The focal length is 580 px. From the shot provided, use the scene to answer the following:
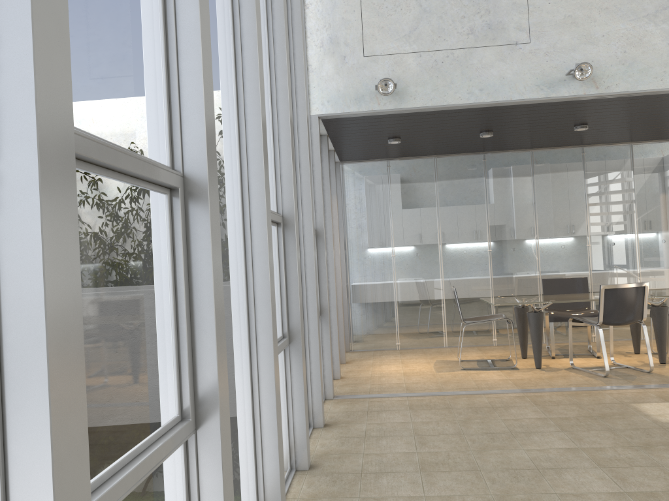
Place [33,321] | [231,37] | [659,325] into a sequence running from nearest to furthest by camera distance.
[33,321] < [231,37] < [659,325]

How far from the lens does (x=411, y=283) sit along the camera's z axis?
8.13m

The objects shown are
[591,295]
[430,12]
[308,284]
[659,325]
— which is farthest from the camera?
[591,295]

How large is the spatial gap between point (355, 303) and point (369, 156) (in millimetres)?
2069

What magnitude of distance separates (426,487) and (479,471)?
1.32 ft

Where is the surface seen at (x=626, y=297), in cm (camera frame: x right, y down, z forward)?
(291, 47, 578)

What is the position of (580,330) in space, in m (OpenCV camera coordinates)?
(3.36, 1.09, 7.93)

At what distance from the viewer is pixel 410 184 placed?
815cm

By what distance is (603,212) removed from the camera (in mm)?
7927

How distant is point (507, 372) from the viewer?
245 inches

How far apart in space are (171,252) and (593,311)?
20.2ft

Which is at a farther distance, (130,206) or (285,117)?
(285,117)

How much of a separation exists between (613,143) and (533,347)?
11.0 feet

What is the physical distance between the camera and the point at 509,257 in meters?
8.03

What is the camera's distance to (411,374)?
253 inches

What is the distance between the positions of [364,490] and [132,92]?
101 inches

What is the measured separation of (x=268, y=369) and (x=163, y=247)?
3.85 feet

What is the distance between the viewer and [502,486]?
3.22 metres

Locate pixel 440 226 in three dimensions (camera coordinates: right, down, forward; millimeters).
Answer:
(1491, -335, 8139)

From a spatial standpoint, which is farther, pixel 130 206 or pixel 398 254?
pixel 398 254

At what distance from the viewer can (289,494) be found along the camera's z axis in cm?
328

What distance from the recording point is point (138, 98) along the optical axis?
161cm

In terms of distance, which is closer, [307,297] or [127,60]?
[127,60]
